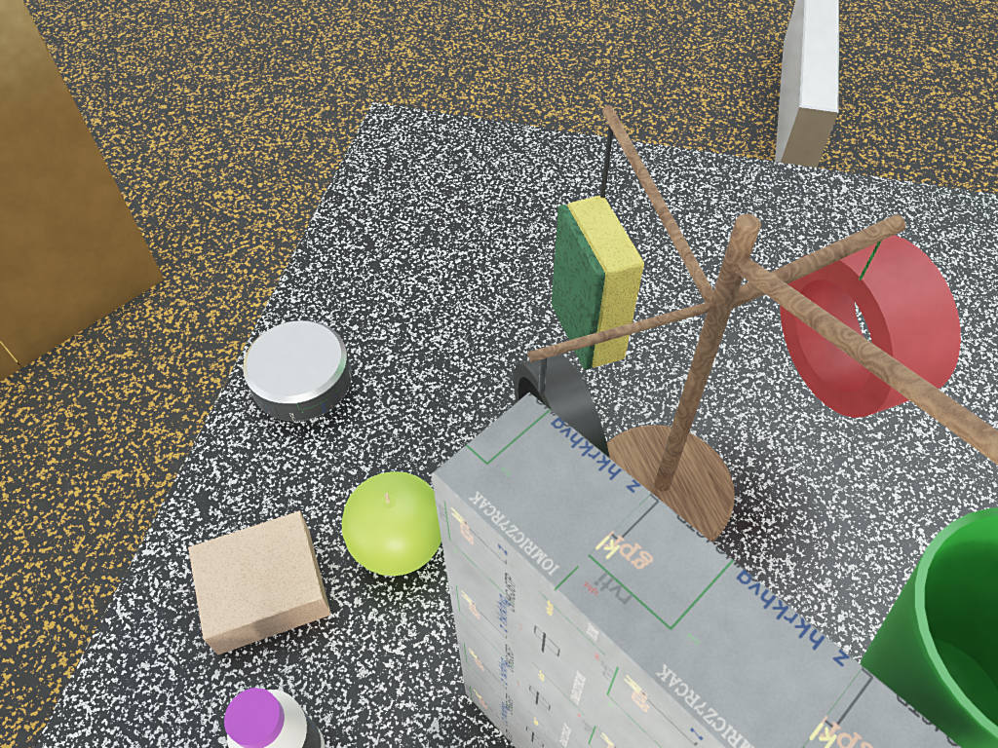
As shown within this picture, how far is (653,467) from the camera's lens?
64.0 cm

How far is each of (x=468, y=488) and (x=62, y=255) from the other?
1.61 m

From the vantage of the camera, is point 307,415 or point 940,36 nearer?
point 307,415

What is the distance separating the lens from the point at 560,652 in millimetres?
318

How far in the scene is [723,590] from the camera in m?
0.28

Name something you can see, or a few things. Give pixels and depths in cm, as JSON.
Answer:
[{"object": "sponge", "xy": [594, 278], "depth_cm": 54.5}, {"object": "box", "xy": [257, 582], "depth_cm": 56.7}]

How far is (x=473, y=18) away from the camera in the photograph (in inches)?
96.43

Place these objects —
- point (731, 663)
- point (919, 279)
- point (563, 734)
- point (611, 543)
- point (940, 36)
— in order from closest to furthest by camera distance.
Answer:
point (731, 663) → point (611, 543) → point (563, 734) → point (919, 279) → point (940, 36)

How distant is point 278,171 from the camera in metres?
2.07

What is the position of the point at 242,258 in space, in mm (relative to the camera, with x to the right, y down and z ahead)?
(-590, -265, 1896)

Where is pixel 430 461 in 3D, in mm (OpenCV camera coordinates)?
(-55, 70, 661)

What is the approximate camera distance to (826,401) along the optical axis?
0.56m

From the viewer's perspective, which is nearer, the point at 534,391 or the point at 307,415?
the point at 534,391

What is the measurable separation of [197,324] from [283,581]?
1341 mm

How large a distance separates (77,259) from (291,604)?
4.493 ft

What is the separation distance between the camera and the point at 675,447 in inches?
22.64

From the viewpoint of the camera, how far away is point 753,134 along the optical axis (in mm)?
2134

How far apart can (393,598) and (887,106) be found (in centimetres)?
213.4
